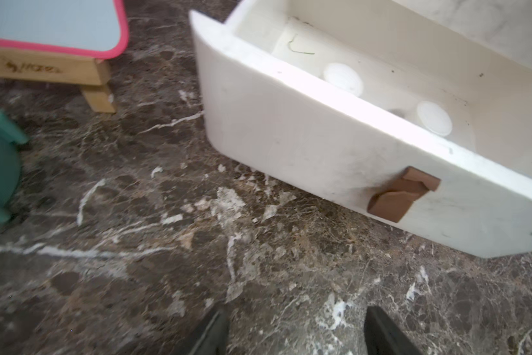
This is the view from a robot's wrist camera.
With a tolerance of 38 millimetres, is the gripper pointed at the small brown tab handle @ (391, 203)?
No
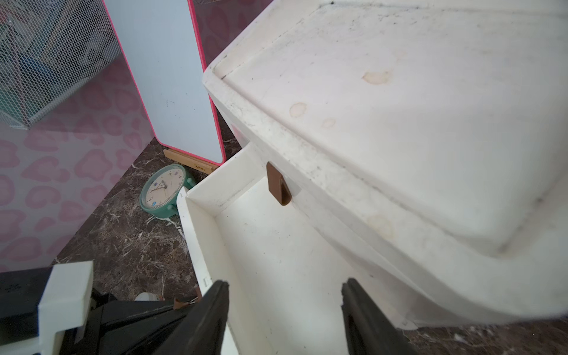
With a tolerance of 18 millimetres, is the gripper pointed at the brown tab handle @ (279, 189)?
Yes
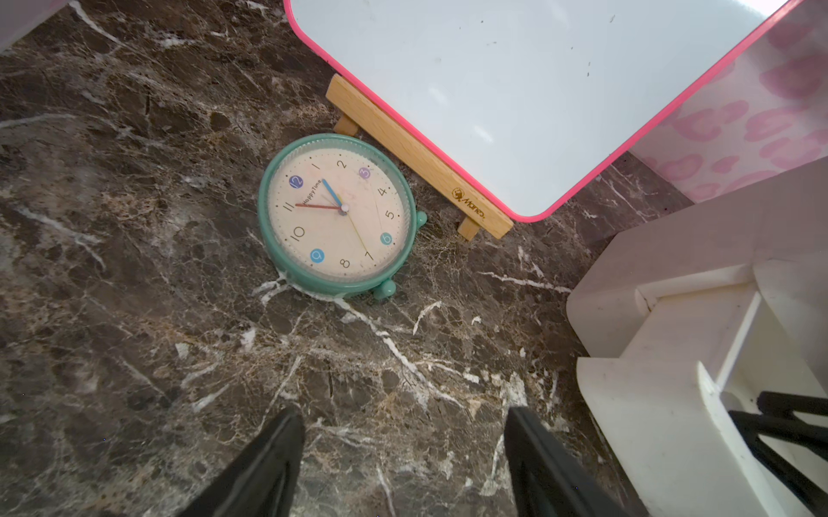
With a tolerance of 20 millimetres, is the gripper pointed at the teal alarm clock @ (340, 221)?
No
